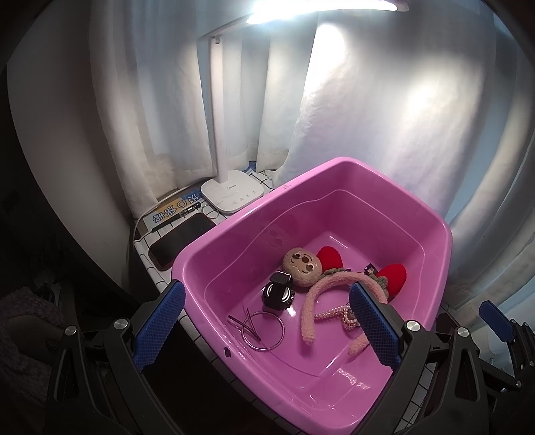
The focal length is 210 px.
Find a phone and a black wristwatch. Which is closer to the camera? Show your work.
Phone: pixel (181, 239), depth: about 43.3 cm
Black wristwatch: pixel (278, 291), depth: about 31.4 cm
Compare the depths: 31.4 < 43.3
Closer: black wristwatch
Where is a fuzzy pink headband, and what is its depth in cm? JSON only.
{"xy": [309, 307], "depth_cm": 32.2}
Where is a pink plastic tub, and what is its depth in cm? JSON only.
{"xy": [435, 228], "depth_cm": 25.6}
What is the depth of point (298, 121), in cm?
34.1
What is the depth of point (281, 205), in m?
0.289
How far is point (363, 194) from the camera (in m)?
0.348
